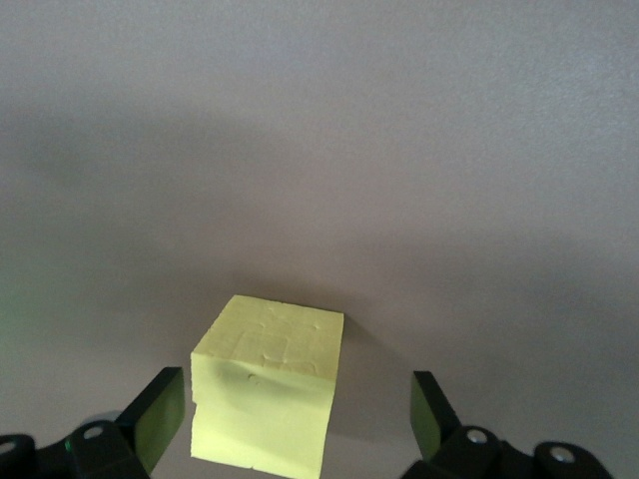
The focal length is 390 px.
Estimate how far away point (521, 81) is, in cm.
16.9
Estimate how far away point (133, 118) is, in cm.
19.0
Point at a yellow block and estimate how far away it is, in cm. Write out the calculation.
Location: (265, 361)
Opposite edges: (192, 373), (331, 398)
Size in the image = √((331 - 192)² + (398 - 373)²) = 141 px
Real size ≈ 6.1 cm
Distance = focal length × real size / size in the image = 390 × 6.1 / 141 = 16.9 cm
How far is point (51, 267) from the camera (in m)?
0.222
